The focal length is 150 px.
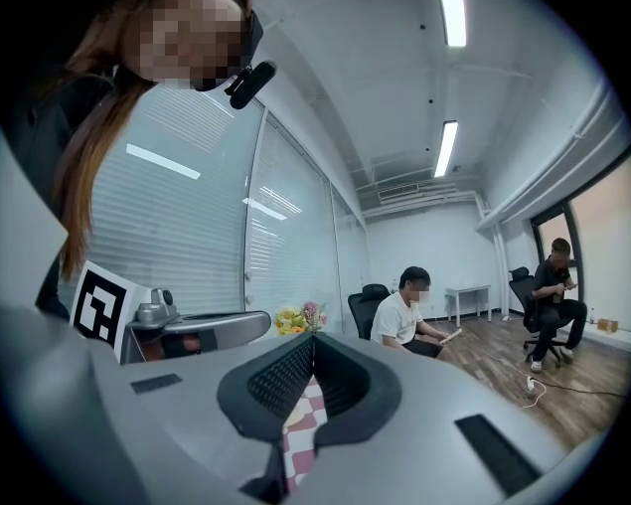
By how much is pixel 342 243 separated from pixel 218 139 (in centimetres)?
153.2

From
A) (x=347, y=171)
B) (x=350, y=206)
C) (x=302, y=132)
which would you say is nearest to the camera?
(x=302, y=132)

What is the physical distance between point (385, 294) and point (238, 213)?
1.46m

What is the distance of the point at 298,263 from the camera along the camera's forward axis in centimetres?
95.2

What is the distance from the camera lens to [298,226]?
102.6 cm

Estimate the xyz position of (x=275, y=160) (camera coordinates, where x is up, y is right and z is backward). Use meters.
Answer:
(0.615, -0.265, -0.903)

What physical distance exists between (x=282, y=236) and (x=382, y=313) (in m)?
0.92

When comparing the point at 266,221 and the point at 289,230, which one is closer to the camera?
the point at 266,221

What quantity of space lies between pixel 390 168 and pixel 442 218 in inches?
66.36

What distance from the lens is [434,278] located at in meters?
2.74

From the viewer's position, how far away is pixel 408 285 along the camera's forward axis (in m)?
1.05

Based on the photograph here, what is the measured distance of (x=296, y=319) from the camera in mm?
536

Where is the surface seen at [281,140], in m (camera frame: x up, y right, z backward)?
(0.863, -0.260, -0.999)

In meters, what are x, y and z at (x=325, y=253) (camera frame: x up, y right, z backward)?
(-0.014, 0.088, -1.328)

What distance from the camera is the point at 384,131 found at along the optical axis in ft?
6.41

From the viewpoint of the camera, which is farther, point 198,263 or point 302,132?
point 302,132

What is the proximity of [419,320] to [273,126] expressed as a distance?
6.452ft

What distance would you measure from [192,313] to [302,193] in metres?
1.05

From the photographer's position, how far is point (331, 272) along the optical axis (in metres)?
1.39

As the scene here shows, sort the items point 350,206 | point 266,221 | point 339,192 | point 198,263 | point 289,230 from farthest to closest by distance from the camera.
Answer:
point 350,206
point 339,192
point 289,230
point 266,221
point 198,263

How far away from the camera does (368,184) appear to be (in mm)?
3255

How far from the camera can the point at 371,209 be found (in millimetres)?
3403

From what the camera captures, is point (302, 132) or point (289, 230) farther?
point (302, 132)
